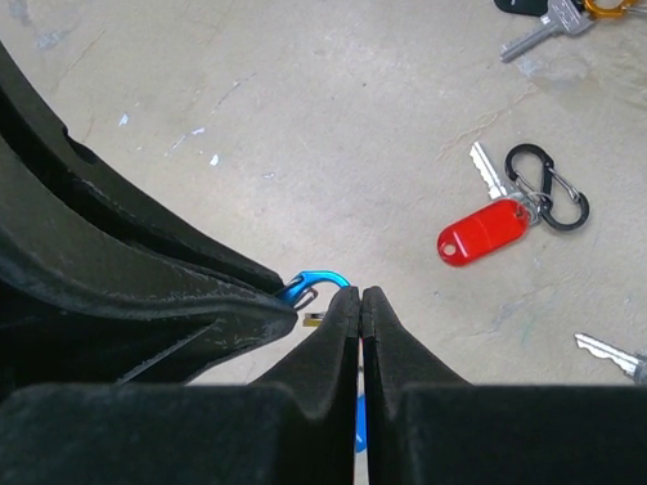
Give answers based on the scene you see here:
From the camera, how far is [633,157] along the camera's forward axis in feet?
0.78

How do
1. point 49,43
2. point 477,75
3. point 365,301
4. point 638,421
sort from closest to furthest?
1. point 638,421
2. point 365,301
3. point 477,75
4. point 49,43

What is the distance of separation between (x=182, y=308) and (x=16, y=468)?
0.07m

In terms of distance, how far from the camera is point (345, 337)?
0.10 meters

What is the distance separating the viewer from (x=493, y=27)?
26.6cm

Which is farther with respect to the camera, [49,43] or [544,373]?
[49,43]

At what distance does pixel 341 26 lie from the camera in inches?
11.50

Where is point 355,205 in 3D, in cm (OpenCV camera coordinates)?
(1.8, -2.1, 28.0)

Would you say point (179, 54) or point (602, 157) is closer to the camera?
point (602, 157)

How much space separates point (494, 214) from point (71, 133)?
0.27m

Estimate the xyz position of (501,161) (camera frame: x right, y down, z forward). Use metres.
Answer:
(0.093, -0.042, 0.258)

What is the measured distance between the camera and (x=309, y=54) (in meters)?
0.30

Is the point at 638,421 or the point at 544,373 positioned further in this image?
the point at 544,373

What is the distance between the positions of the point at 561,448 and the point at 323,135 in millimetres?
269

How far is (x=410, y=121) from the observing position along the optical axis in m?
0.28

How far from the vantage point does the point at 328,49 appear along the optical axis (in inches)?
11.54

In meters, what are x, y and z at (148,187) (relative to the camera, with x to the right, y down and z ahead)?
(-0.107, -0.034, 0.320)

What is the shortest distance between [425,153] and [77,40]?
0.811ft

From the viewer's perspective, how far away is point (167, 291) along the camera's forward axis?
0.10 metres

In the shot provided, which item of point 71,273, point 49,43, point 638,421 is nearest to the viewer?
point 638,421

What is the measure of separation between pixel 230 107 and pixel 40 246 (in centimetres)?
25.5

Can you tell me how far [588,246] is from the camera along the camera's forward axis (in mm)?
241

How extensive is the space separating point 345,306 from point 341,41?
21.3 cm
